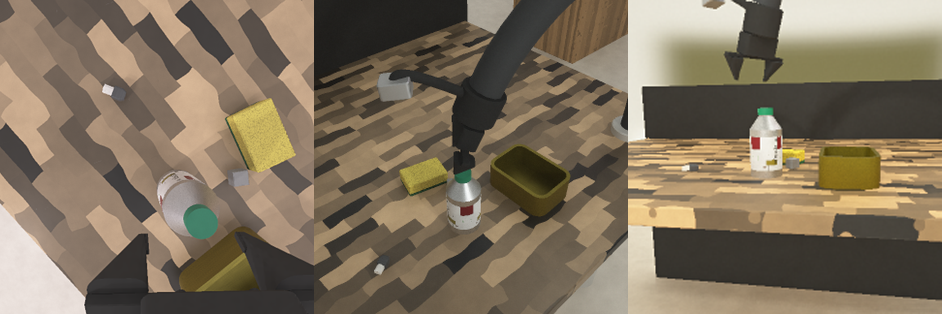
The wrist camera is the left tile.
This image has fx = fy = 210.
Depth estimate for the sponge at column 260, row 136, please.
roughly 311 millimeters
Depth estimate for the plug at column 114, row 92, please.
roughly 304 millimeters
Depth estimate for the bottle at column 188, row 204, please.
roughly 222 millimeters
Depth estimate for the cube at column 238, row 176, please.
roughly 323 millimeters
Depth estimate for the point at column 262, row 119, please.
roughly 309 millimeters
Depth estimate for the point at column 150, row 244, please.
roughly 343 millimeters
